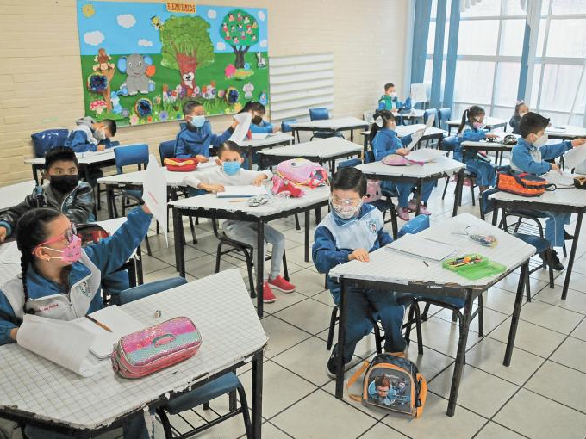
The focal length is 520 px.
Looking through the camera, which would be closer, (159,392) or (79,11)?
(159,392)

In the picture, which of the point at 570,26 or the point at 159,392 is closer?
the point at 159,392

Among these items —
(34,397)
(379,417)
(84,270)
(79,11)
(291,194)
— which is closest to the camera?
(34,397)

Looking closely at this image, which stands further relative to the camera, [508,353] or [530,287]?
[530,287]

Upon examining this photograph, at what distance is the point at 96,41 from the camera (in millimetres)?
6290

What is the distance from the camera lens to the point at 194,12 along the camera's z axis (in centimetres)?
720

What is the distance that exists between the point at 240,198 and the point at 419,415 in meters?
1.93

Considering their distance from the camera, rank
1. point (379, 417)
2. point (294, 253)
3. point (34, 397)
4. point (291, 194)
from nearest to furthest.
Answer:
point (34, 397), point (379, 417), point (291, 194), point (294, 253)

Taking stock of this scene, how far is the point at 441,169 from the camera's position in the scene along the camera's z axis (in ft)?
16.2

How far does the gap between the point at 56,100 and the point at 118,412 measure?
17.9 feet

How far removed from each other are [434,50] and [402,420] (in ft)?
28.7

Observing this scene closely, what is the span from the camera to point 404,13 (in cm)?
1063

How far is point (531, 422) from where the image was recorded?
2.65 m

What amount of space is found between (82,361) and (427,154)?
4.27 meters

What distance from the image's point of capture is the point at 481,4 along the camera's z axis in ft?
31.1

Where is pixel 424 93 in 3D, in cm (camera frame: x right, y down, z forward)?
(254, -245, 1013)

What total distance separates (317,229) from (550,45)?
25.3ft

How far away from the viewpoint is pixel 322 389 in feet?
9.53

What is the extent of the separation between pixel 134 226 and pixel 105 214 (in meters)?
3.95

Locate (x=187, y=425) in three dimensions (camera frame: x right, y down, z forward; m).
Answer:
(-0.53, 1.04, 2.60)

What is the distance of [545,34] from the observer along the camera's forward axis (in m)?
8.74

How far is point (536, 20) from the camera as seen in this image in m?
8.63

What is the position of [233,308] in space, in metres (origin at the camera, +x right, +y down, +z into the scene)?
(-0.25, 0.38, 2.18)
